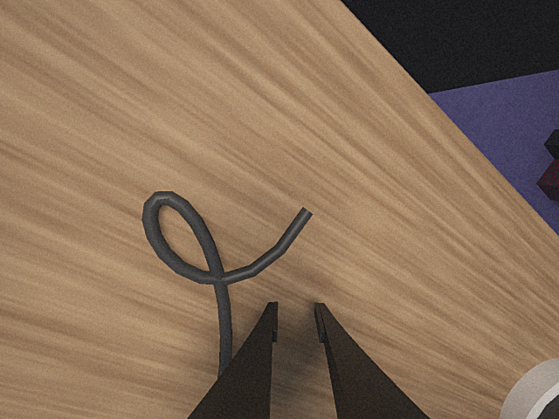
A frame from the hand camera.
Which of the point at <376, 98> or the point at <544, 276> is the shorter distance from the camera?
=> The point at <376, 98>, by the look of it.
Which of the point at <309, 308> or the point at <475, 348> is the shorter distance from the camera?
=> The point at <309, 308>, by the look of it.
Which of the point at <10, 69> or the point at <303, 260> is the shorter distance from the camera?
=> The point at <10, 69>, by the look of it.
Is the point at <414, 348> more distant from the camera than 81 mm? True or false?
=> True.
